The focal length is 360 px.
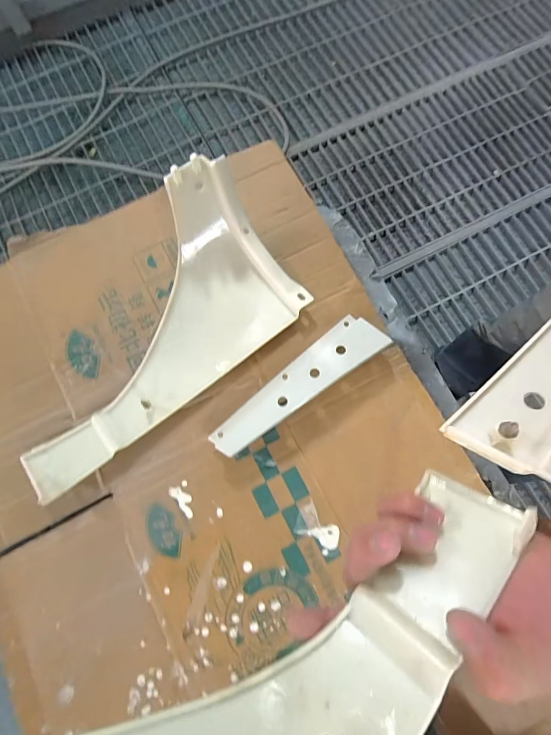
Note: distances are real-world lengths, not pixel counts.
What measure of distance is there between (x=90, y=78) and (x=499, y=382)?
5.722 feet

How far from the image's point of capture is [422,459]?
0.46 metres

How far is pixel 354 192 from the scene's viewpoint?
1225 mm

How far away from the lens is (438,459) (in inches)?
17.88

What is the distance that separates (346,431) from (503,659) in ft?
1.01

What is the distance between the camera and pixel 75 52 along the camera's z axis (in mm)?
1345

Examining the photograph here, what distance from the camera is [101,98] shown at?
51.28 inches

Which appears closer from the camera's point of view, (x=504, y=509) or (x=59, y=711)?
(x=504, y=509)

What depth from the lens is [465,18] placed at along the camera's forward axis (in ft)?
4.49

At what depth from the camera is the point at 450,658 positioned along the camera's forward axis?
0.565 ft

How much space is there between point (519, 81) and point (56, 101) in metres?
1.67

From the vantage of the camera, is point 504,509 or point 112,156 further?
point 112,156

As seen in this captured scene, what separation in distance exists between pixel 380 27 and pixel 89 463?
1.75 m

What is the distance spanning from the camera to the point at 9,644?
41.0 centimetres

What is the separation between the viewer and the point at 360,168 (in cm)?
125.0

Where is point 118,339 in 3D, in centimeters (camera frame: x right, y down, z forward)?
(-20.9, -3.7, 48.2)

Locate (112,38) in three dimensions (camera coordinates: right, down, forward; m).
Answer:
(-0.605, -1.221, 1.349)

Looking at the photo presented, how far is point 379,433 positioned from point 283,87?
1.38 metres

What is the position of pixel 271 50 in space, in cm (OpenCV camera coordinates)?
(-1.4, -115.6, 132.7)

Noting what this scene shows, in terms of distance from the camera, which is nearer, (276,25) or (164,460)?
(164,460)

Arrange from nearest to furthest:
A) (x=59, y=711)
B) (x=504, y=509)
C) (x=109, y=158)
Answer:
(x=504, y=509), (x=59, y=711), (x=109, y=158)

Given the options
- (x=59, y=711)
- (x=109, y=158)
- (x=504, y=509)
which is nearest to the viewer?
(x=504, y=509)

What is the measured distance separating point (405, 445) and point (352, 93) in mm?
1370
